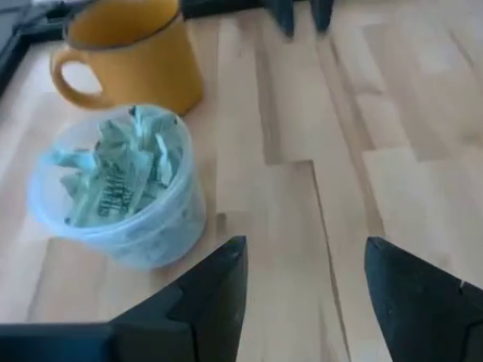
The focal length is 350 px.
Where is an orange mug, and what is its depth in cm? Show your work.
Pixel: (150, 47)
Opposite edges: (54, 53), (192, 53)
Apparent size = 192 - 54 = 138 px
Physical size ~ 12.6 cm
Depth = focal length * physical size / apparent size = 350 * 12.6 / 138 = 32.0 cm
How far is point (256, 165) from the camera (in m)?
0.32
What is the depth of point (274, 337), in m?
0.23
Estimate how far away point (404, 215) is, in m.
0.27
